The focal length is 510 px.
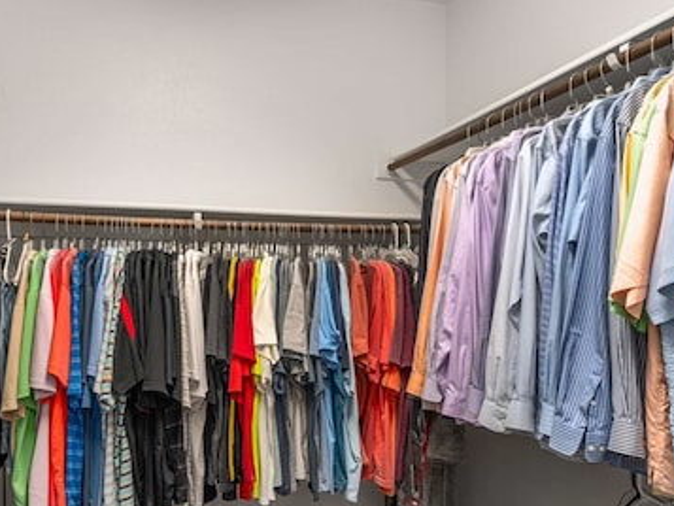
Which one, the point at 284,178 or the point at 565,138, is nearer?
the point at 565,138

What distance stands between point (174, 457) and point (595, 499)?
4.54 ft

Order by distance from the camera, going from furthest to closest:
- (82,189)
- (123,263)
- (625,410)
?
(82,189) > (123,263) > (625,410)

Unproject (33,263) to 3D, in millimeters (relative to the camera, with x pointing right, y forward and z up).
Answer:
(-974, 1477, -32)

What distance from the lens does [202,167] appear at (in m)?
2.06

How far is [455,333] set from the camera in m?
1.47

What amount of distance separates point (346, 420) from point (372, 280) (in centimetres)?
50

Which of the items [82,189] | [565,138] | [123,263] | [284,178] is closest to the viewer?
[565,138]

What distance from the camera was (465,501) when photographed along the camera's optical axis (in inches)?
89.9

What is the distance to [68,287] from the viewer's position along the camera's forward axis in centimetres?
147

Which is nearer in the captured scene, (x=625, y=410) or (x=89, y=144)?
(x=625, y=410)

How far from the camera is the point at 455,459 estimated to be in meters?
1.82

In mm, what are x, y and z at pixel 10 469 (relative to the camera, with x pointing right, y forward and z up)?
(-1020, 1360, -675)

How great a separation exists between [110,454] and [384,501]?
1.32 metres

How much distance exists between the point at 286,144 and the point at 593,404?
1539 millimetres

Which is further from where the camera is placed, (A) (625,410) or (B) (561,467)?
(B) (561,467)

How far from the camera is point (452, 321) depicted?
58.2 inches

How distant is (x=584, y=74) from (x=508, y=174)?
286mm

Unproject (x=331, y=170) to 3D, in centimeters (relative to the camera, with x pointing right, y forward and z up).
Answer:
(-5, 230, 34)

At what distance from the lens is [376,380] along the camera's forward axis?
177cm

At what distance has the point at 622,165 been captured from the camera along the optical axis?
1.20 metres

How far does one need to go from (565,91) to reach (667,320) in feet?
2.50

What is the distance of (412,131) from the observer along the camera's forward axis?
2515 mm
